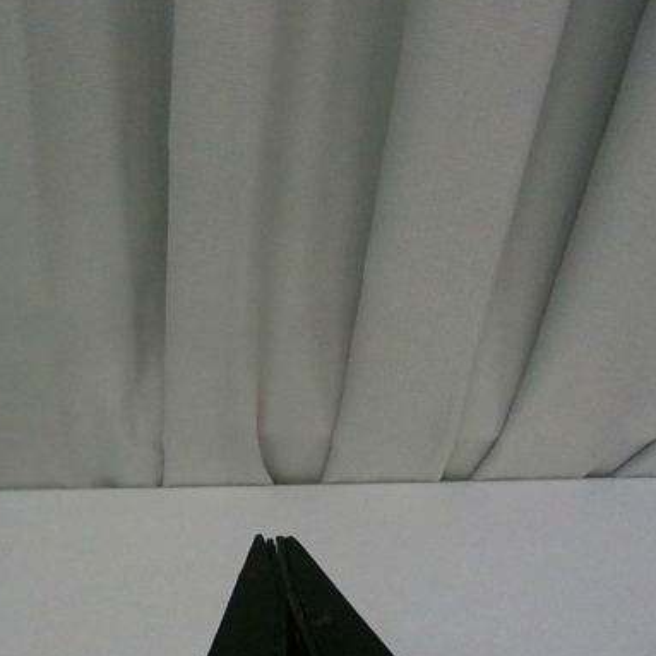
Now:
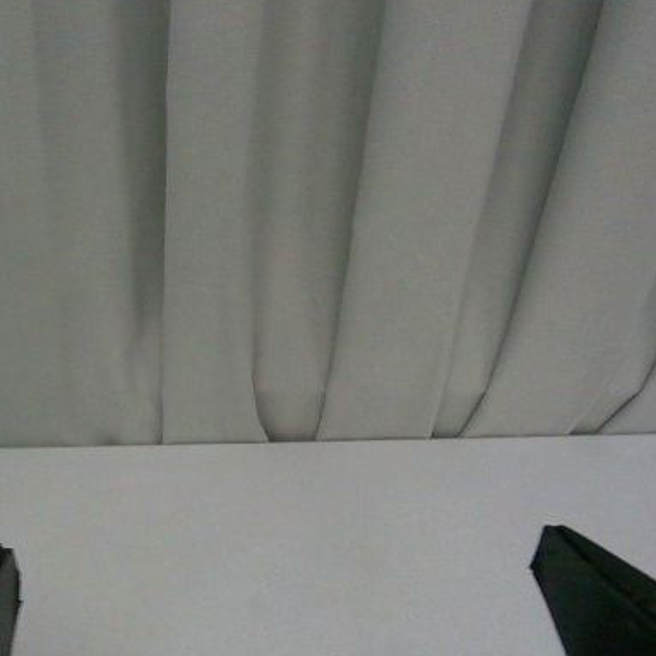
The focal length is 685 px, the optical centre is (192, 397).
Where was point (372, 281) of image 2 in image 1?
[384, 328]
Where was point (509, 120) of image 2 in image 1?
[532, 162]
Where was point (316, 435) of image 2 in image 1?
[322, 478]
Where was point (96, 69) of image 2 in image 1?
[95, 110]
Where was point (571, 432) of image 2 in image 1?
[586, 475]
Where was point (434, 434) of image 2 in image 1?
[444, 477]
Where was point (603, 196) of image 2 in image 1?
[630, 242]
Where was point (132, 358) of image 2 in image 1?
[132, 402]
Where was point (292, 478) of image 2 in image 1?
[297, 525]
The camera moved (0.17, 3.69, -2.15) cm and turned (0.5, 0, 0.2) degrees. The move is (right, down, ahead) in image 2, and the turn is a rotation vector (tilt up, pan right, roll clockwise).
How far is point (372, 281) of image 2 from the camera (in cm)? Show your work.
In image 1: (384, 328)
Lens distortion: small
Without the rotation = (384, 328) rotated by (-0.5, 0, -0.2) degrees = (384, 333)
Shift in y = 333 - 281 = 52 px
Pixels from centre = 333 - 397 = -64 px
Depth = (focal length · move down - pixels from centre · move ahead) / shift = (685 · 3.69 - (-64) · (-2.15)) / 52 = (2527.65 - 137.6) / 52 = 2390.05 / 52 = 46.0 cm
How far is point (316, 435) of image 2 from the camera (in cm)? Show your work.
In image 1: (322, 478)
Lens distortion: small
Without the rotation = (322, 478) rotated by (-0.5, 0, -0.2) degrees = (322, 484)
Shift in y = 484 - 435 = 49 px
Pixels from centre = 484 - 397 = 87 px
Depth = (focal length · move down - pixels from centre · move ahead) / shift = (685 · 3.69 - 87 · (-2.15)) / 49 = (2527.65 - (-187.05)) / 49 = 2714.7 / 49 = 55.4 cm
